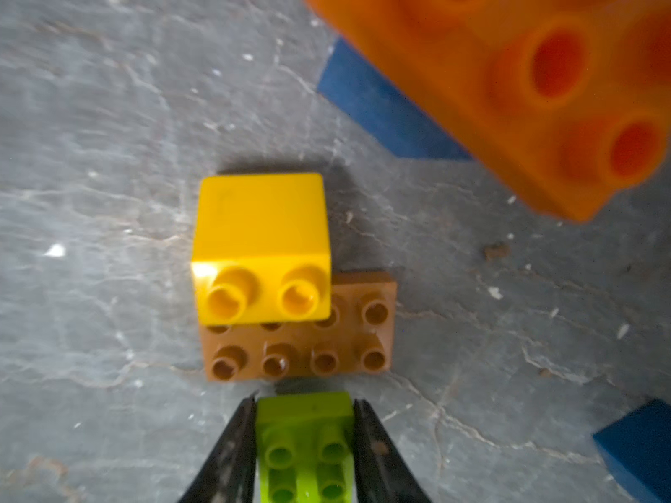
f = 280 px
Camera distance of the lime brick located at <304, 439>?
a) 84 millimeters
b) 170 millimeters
a)

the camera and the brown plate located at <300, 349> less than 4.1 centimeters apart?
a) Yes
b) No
b)

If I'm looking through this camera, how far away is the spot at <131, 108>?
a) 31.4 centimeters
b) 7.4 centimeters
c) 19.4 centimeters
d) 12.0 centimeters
b)

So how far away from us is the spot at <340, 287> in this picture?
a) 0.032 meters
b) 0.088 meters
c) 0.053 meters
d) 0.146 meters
b)

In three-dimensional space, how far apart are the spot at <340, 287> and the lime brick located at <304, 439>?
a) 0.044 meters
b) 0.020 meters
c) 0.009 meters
a)

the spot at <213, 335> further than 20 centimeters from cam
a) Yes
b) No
b)

